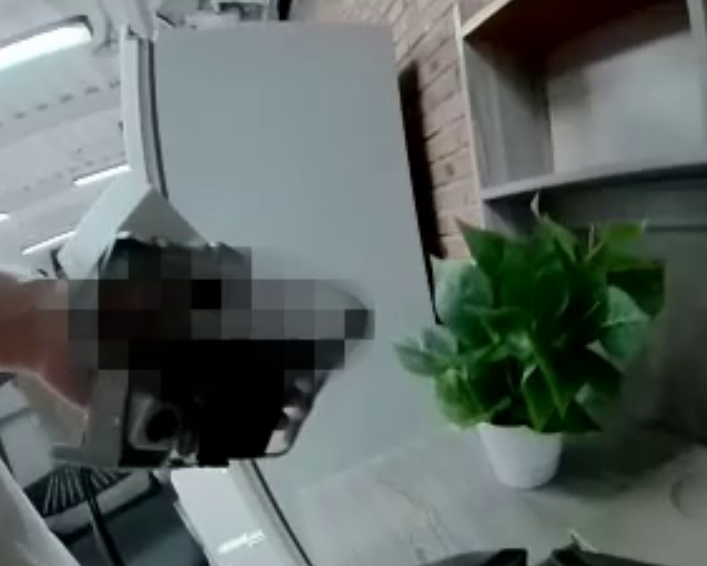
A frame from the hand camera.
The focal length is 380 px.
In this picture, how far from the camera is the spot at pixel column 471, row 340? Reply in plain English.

The spot at pixel column 471, row 340 appears at a camera distance of 328 mm.

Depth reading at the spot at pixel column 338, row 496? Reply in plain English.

The spot at pixel column 338, row 496 sits 472 mm from the camera.

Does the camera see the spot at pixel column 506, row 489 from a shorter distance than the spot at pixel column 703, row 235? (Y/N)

N

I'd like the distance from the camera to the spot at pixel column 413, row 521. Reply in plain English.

Judging by eye, the spot at pixel column 413, row 521 is 375 mm from the camera.

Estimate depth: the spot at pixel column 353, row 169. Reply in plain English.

Looking through the camera, the spot at pixel column 353, row 169 is about 868 mm away.

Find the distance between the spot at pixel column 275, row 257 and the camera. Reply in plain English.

The distance from the camera to the spot at pixel column 275, row 257 is 838 mm.

